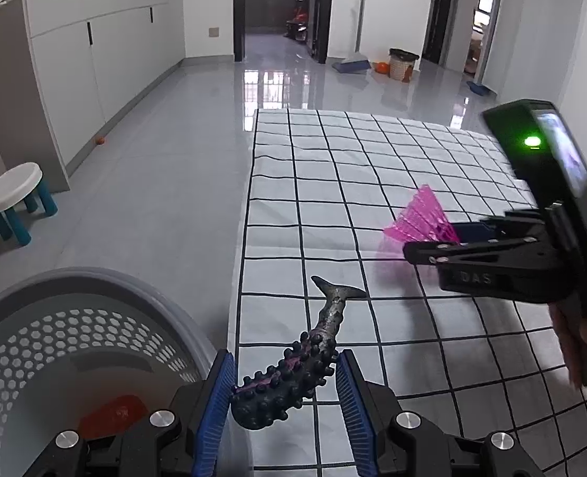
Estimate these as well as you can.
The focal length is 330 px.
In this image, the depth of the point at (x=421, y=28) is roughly 2374 millimeters.
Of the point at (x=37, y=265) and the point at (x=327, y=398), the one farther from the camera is the point at (x=37, y=265).
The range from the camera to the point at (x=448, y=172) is 389 millimeters.
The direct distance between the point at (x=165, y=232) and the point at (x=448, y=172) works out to 800 millimeters.
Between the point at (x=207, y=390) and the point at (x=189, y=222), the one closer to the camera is the point at (x=207, y=390).
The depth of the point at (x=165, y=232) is 927 millimeters.
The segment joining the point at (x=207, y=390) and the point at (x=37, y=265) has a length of 1047 millimeters.
